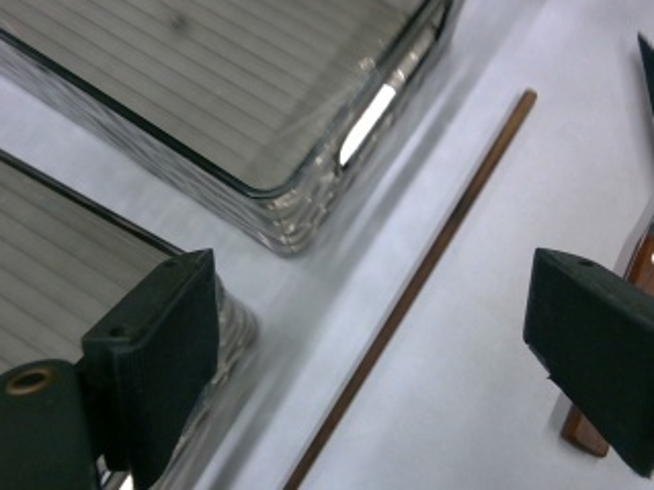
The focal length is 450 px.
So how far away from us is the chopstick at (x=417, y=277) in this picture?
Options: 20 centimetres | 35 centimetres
20 centimetres
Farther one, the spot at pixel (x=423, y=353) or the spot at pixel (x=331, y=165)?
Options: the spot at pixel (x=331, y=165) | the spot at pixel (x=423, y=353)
the spot at pixel (x=423, y=353)
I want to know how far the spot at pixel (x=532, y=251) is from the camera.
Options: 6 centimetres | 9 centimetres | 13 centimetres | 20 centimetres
20 centimetres
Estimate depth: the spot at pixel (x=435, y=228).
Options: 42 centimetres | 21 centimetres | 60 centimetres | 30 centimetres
21 centimetres
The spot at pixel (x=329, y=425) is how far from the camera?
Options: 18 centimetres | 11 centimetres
18 centimetres
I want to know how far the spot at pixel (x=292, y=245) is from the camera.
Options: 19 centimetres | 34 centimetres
19 centimetres
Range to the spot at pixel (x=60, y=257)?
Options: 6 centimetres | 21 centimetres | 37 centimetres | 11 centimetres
21 centimetres
